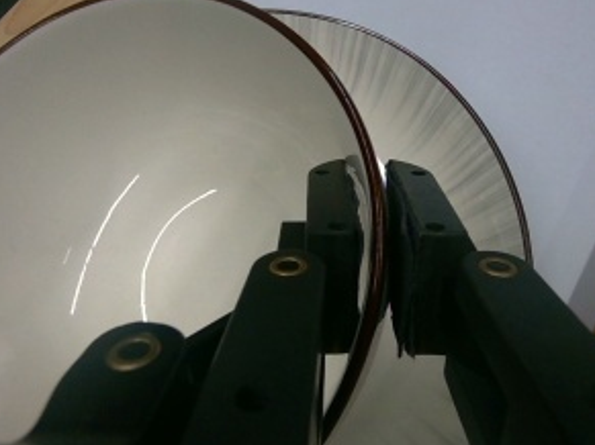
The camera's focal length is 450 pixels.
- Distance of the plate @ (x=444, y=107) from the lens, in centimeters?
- 13.6cm
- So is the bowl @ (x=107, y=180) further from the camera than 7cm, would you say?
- Yes
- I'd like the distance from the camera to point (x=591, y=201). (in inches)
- 5.7in
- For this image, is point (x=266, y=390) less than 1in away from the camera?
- No
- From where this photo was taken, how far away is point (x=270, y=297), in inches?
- 2.7in
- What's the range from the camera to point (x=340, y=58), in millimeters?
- 156mm
